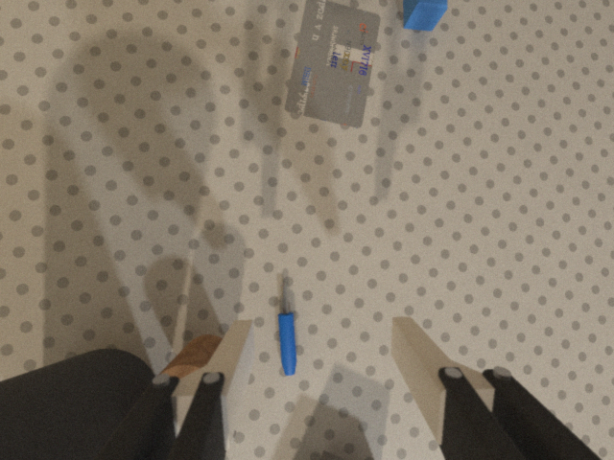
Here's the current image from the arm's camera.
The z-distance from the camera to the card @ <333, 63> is 19 cm.
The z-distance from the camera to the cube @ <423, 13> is 18 cm.
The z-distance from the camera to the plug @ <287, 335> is 16 cm.
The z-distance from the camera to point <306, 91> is 19 cm.
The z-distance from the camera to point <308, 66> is 19 cm.
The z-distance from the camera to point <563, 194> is 20 cm.
